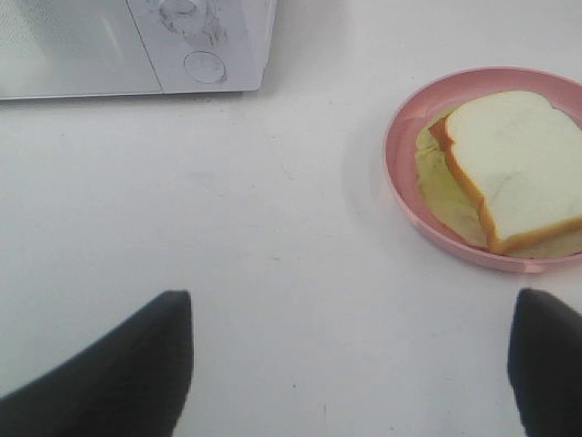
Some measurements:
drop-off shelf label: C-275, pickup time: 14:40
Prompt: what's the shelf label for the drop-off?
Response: the drop-off shelf label is C-275.

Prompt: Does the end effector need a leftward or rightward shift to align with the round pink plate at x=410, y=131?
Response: Right

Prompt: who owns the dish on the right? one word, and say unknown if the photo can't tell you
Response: unknown

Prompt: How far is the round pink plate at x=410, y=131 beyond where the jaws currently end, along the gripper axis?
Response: 36.1 centimeters

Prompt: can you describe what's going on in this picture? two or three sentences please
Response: a pink plate with what looks like a sandwich on white bread sits on a pale surface at the right. at the top left there's part of a grey object with round shapes on its front. two dark gripper fingers poke in from the bottom corners, and they aren't holding anything.

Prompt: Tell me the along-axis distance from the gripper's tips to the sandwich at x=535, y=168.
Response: 27.0 centimeters

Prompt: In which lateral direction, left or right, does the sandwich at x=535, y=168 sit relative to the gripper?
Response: Right

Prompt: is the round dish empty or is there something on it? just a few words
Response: something on it

